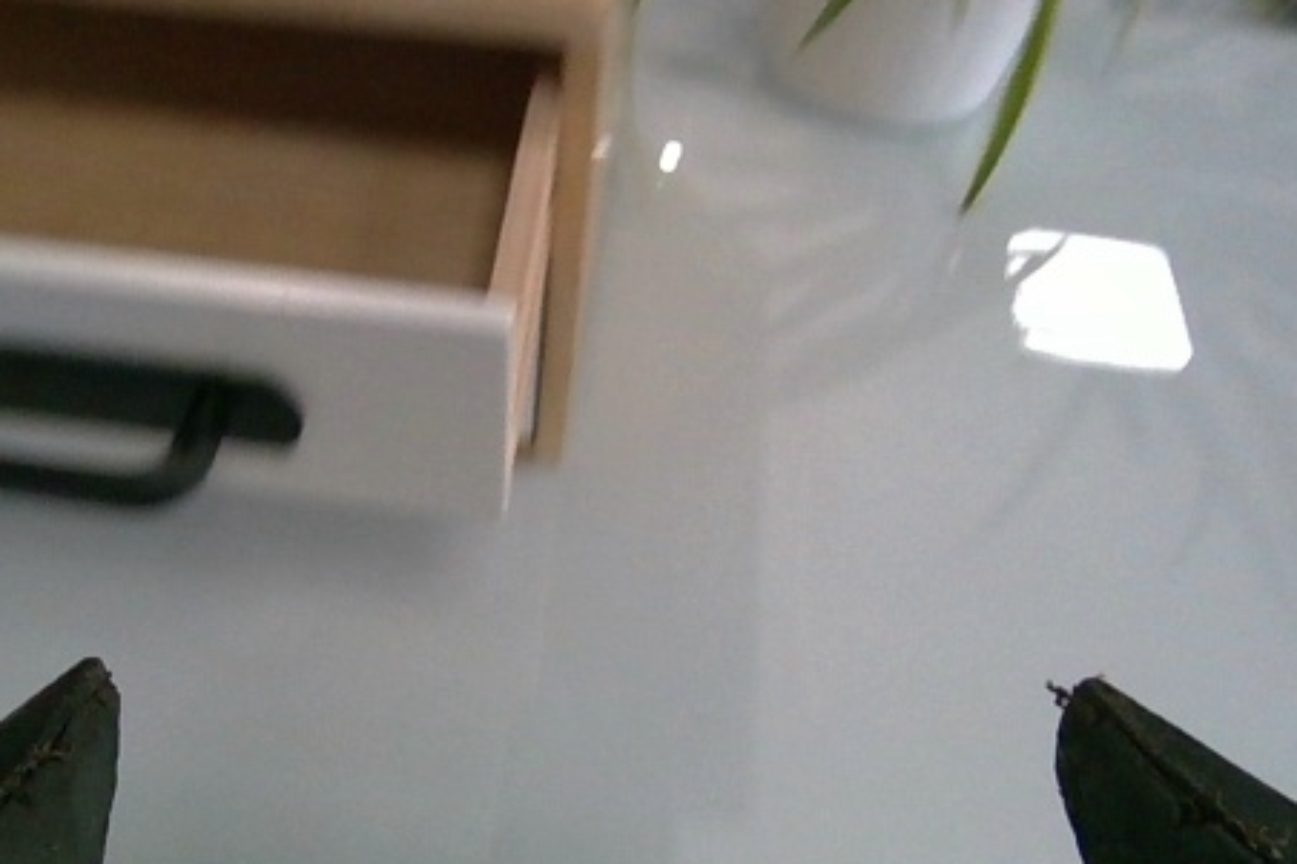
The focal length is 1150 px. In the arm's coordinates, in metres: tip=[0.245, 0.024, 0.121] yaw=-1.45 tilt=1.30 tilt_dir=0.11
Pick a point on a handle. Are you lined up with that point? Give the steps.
Handle: pixel (196, 406)
Spot straight below the gripper: below the image
Offset right in the image ≈ -0.077 m
Offset up in the image ≈ 0.149 m
Image right, in the arm's axes = (cos(yaw), sin(yaw)) = (cos(-1.45), sin(-1.45)) = (0.121, -0.993)
Image up, in the arm's axes = (-sin(yaw), cos(yaw)) = (0.993, 0.121)
Move = offset right × image right + offset up × image up = -0.077 × (0.121, -0.993) + 0.149 × (0.993, 0.121) = (0.139, 0.094) m
Goal = tip + move = (0.245, 0.024) + (0.139, 0.094) = (0.384, 0.118) m
Distance to move = √(0.139² + 0.094²) = 0.168 m
Lined up (within 0.02 m)? 0.168 ≥ 0.02, so no
